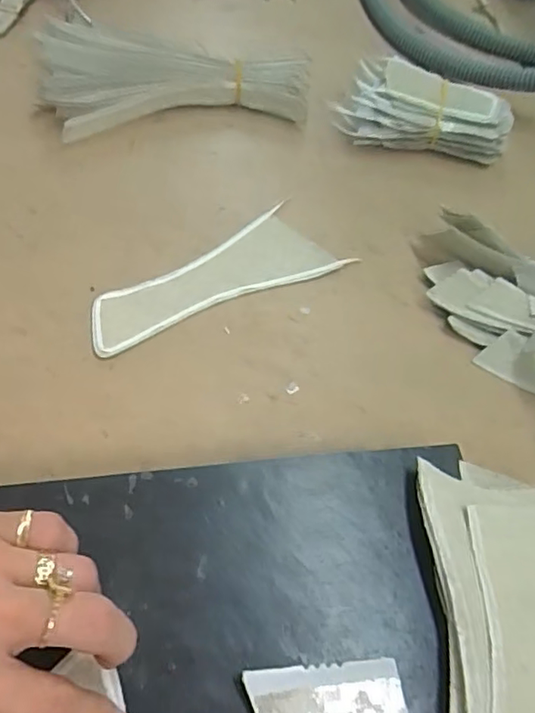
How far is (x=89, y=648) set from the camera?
18.4cm

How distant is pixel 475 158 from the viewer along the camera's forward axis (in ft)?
1.408

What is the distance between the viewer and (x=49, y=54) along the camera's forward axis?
15.91 inches

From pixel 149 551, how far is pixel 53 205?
9.33 inches

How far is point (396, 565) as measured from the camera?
10.33 inches

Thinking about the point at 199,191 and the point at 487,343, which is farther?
the point at 199,191

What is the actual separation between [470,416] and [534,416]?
3.7 cm

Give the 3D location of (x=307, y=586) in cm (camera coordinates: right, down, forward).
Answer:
(1.7, 10.1, 25.2)

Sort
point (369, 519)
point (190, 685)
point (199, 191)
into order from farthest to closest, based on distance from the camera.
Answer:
point (199, 191) > point (369, 519) > point (190, 685)

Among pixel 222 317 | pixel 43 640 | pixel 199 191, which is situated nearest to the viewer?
pixel 43 640

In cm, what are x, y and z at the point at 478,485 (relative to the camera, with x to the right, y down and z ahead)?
(10.1, 6.2, 28.2)

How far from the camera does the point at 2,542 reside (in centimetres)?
19.5

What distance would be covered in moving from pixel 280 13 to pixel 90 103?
0.698ft

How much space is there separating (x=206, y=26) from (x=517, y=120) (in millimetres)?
267

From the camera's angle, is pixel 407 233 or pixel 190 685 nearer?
pixel 190 685

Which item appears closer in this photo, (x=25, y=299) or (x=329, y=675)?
(x=329, y=675)

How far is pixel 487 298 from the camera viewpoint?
35.8 cm

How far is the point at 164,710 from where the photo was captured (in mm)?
220

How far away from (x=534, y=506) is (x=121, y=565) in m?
0.190

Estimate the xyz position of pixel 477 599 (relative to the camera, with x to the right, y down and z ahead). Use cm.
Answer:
(8.8, 10.2, 24.5)

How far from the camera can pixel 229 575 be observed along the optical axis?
249 mm

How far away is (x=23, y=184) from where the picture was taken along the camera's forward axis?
0.374m

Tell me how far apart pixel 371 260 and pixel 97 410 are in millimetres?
202
